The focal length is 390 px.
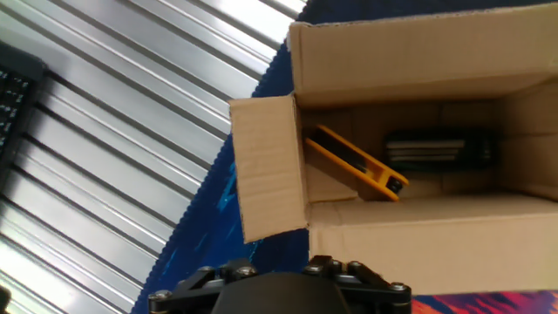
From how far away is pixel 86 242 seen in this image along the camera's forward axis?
1.538 ft

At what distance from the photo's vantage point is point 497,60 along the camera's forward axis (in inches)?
11.08

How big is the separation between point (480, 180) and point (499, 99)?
87mm

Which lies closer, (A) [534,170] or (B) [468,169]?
(A) [534,170]

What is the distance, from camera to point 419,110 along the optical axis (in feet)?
1.404

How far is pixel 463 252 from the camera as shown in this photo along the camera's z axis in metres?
0.281

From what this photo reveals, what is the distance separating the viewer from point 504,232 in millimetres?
286

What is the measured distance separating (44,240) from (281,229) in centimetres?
34.0

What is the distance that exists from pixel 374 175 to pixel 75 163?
349mm

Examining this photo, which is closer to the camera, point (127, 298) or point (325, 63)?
point (325, 63)

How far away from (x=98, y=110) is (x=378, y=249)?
36.3cm

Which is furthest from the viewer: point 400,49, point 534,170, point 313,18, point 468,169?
point 313,18

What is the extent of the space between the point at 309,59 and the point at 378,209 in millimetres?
162

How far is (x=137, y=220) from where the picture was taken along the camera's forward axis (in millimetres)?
463

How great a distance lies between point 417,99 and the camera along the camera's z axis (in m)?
0.394

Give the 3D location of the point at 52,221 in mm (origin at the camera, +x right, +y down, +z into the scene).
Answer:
(-275, 70, 473)

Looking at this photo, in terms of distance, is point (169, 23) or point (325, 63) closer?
point (325, 63)

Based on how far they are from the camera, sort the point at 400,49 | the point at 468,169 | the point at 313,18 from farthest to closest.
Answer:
1. the point at 313,18
2. the point at 468,169
3. the point at 400,49

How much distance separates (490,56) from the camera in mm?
279

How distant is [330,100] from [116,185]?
0.903 ft

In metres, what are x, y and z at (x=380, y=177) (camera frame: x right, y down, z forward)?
(0.103, 0.016, 0.413)

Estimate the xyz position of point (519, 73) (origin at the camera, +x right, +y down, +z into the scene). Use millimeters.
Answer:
(174, -65, 291)

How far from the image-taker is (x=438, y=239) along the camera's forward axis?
0.288 metres
